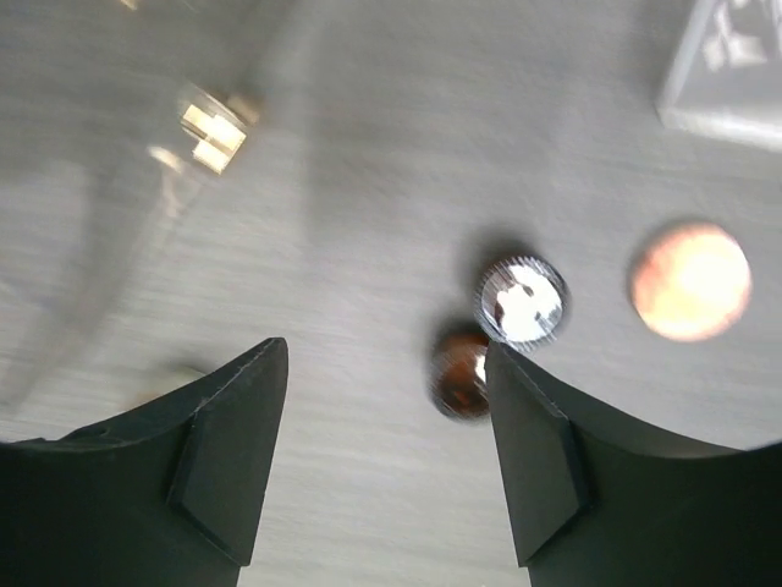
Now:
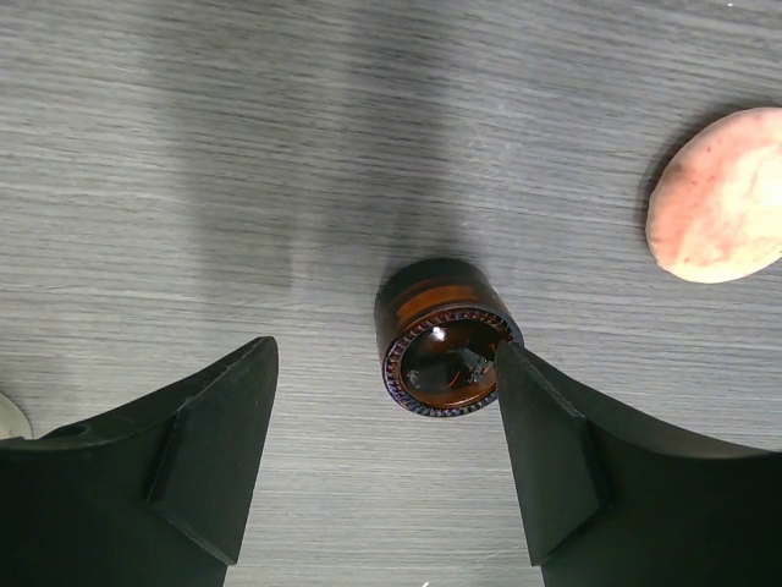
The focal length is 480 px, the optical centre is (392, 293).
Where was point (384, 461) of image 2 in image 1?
[457, 459]
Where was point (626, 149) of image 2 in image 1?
[614, 250]
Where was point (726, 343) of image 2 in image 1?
[704, 384]
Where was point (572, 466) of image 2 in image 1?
on the gripper
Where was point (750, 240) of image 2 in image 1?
[698, 306]
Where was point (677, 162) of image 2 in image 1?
[645, 257]
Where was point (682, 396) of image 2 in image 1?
[677, 425]
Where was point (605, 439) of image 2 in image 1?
on the gripper
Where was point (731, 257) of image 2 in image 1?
[687, 317]
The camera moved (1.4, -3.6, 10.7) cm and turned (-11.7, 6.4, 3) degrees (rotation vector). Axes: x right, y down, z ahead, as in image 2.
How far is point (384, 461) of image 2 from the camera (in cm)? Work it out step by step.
In image 1: (457, 459)
Lens distortion: small
With the camera's turn undone = (457, 459) rotated by (11.7, -6.4, -3) degrees = (407, 352)
Parallax in y = 352 - 461 = -109 px
Pixels from centre = 352 - 293 = 59 px
Depth = (focal length · move down - pixels from centre · move ahead) / parallax = (480 · (-3.6) - 59 · 10.7) / (-109) = (-1728 - 631.3) / (-109) = -2359.3 / (-109) = 21.6 cm
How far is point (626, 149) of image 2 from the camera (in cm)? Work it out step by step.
In image 1: (614, 250)
Lens distortion: small
With the camera's turn undone = (614, 250) rotated by (11.7, -6.4, -3) degrees = (554, 142)
Parallax in x = 554 - 626 = -72 px
Pixels from centre = 554 - 392 = 162 px
Depth = (focal length · move right - pixels from centre · move ahead) / parallax = (480 · 1.4 - 162 · 10.7) / (-72) = (672 - 1733.4) / (-72) = -1061.4 / (-72) = 14.7 cm
